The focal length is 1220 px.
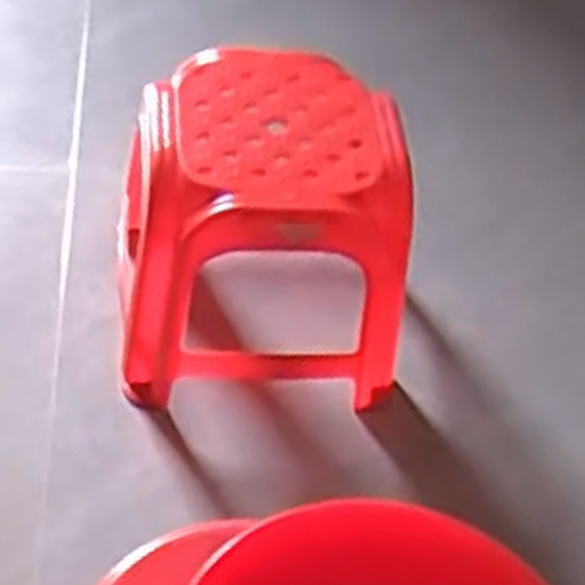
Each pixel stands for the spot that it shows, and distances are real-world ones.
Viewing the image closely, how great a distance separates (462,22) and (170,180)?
95.8 cm

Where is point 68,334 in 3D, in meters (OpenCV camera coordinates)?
(-0.248, 0.047, 1.341)

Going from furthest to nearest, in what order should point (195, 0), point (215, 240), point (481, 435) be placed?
point (195, 0)
point (481, 435)
point (215, 240)

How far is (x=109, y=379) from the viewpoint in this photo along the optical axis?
1.304m

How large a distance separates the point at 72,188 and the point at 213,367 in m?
0.381

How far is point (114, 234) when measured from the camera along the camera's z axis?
4.849 ft

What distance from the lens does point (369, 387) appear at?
4.236 ft

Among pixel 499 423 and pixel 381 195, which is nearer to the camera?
pixel 381 195

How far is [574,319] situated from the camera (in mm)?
1455

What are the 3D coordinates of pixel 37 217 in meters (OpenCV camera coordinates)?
(-0.305, -0.090, 1.457)

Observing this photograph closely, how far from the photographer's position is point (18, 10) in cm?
172.3

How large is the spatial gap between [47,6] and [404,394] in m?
0.793

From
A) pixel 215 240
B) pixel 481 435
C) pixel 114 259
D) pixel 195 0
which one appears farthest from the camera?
pixel 195 0

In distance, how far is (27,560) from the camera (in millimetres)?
1124

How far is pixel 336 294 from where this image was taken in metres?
1.412

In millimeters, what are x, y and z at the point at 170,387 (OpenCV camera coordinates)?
(-125, 97, 1251)

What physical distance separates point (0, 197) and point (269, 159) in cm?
44.3

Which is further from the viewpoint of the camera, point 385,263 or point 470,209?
point 470,209

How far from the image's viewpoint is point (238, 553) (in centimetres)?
50.9

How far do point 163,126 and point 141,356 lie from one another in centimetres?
23.8

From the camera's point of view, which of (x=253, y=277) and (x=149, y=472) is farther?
(x=253, y=277)

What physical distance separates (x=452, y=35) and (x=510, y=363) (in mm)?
696

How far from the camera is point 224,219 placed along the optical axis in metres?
1.139
